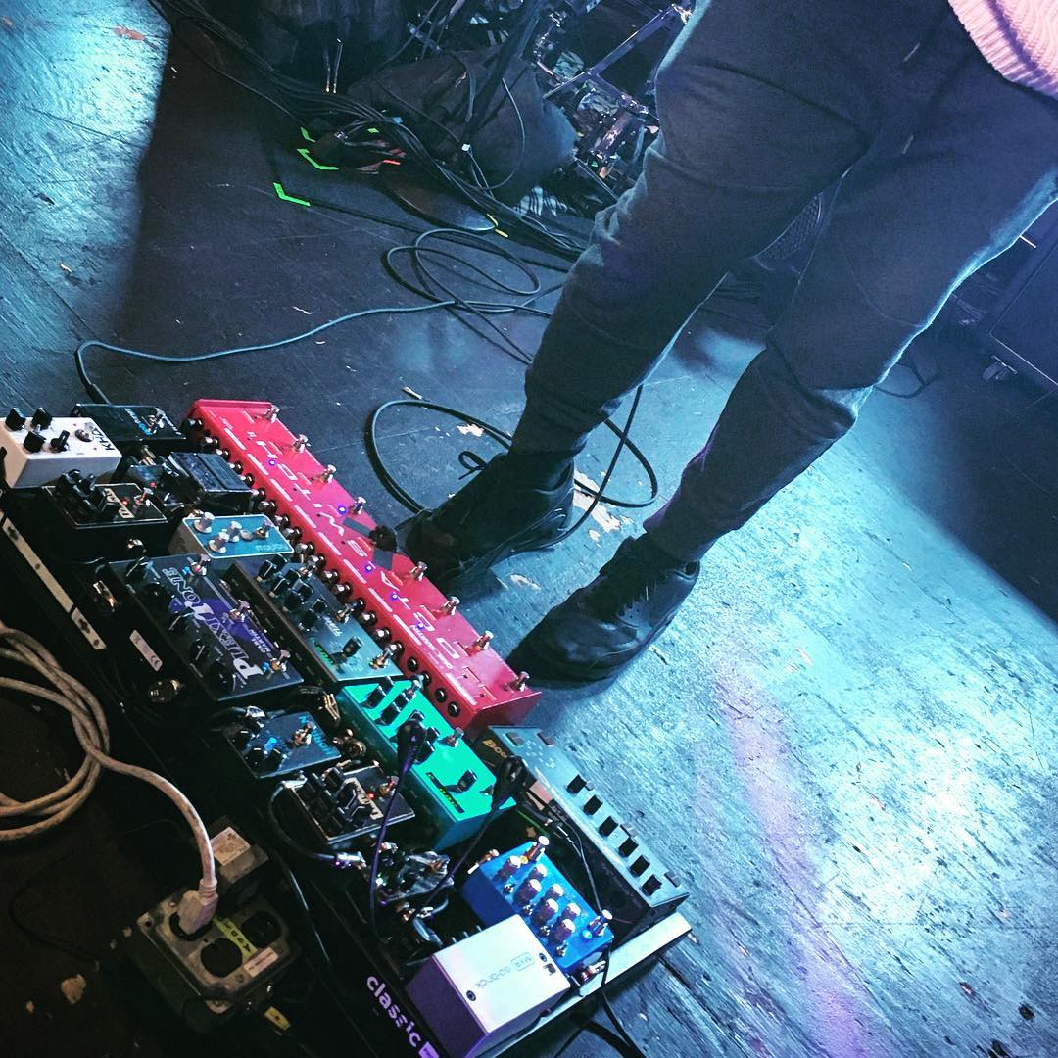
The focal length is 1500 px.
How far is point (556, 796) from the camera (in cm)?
129.8
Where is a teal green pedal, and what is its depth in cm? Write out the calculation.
Pixel: (437, 763)
Edge pixels: (360, 685), (479, 824)
Size in pixels = √((479 − 360)² + (824 − 685)²) = 183 px
Physical size ≈ 15.4 cm
Distance = focal length × physical size / size in pixels = 1500 × 15.4 / 183 = 126.2 cm
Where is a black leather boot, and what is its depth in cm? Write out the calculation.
Pixel: (609, 615)
Edge pixels: (531, 672), (697, 562)
Size in pixels = √((697 − 531)² + (672 − 562)²) = 199 px
Physical size ≈ 20.8 cm
Distance = focal length × physical size / size in pixels = 1500 × 20.8 / 199 = 156.8 cm
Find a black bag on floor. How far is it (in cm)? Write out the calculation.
Pixel: (454, 107)
Edge pixels: (373, 75), (570, 158)
Size in pixels = √((570 − 373)² + (158 − 75)²) = 214 px
Physical size ≈ 37.4 cm
Distance = focal length × physical size / size in pixels = 1500 × 37.4 / 214 = 262.1 cm
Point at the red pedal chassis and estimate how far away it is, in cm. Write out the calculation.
Pixel: (365, 565)
Edge pixels: (210, 400), (511, 721)
Size in pixels = √((511 − 210)² + (721 − 400)²) = 440 px
Physical size ≈ 42.6 cm
Distance = focal length × physical size / size in pixels = 1500 × 42.6 / 440 = 145.2 cm
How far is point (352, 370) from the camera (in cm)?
182.8
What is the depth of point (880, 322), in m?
1.396
